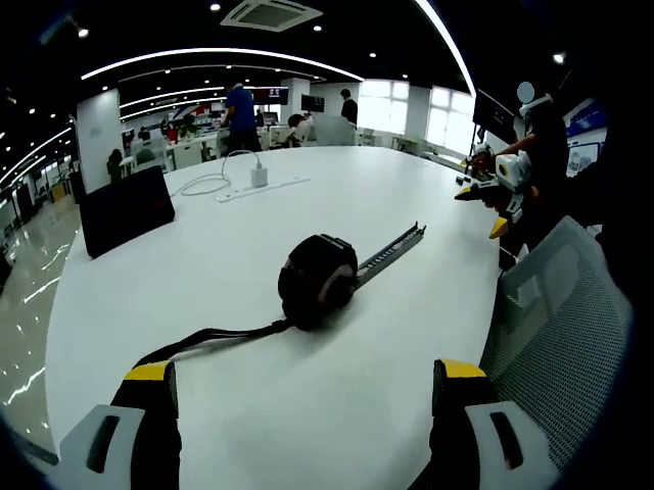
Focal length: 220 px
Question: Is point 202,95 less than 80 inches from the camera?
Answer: no

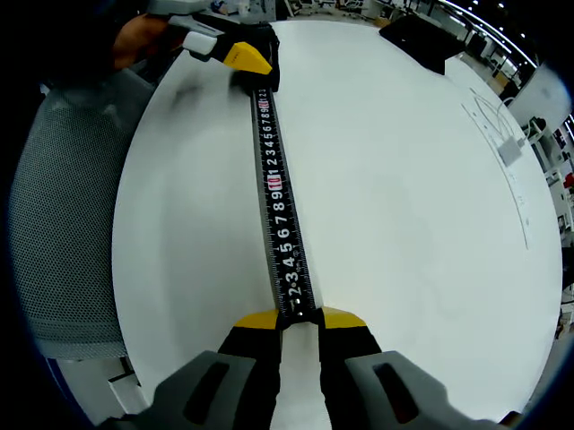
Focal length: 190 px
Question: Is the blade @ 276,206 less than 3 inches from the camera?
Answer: no

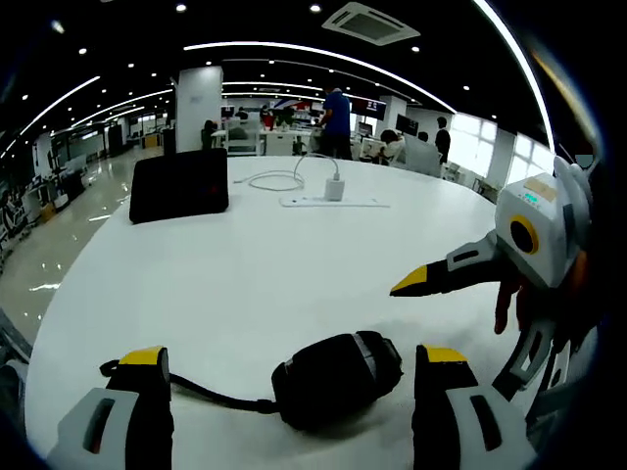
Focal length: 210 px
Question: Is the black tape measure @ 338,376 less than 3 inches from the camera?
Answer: no

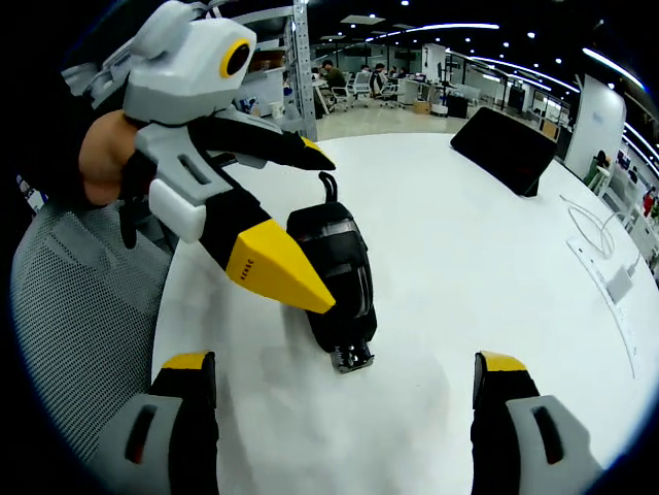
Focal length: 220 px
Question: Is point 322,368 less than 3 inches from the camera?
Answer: no

